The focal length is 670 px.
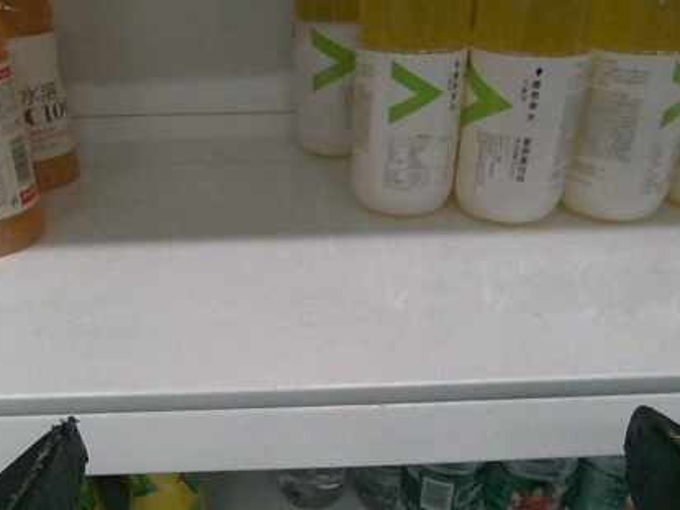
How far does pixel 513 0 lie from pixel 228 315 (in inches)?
8.79

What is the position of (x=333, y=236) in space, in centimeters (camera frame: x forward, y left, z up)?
(40.1, 0.5, 1.0)

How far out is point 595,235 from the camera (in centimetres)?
40.7

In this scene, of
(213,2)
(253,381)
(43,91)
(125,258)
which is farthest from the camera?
(213,2)

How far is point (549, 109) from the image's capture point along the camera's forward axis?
14.86 inches

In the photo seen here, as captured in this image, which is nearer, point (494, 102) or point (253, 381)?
point (253, 381)

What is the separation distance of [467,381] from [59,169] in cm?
33.3

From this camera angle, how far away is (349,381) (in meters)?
0.277

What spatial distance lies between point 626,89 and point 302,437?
265 mm

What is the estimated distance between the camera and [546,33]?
36.4 centimetres

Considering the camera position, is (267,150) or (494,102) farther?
(267,150)

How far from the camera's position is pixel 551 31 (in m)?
0.364

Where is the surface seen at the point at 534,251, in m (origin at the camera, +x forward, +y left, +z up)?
(0.388, -0.111, 0.001)

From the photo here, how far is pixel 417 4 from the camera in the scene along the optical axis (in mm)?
369

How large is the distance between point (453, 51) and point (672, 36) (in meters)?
0.113

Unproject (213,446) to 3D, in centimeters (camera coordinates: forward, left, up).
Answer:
(27.0, 5.3, -8.1)

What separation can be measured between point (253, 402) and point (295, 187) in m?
0.228

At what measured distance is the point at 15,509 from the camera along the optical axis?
0.074 m

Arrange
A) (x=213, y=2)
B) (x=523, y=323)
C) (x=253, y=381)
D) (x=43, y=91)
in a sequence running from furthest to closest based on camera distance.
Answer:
(x=213, y=2)
(x=43, y=91)
(x=523, y=323)
(x=253, y=381)

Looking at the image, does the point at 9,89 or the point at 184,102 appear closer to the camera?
the point at 9,89

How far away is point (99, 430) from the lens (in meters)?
0.262

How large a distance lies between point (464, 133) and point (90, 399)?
0.261 meters

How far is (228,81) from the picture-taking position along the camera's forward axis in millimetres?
539
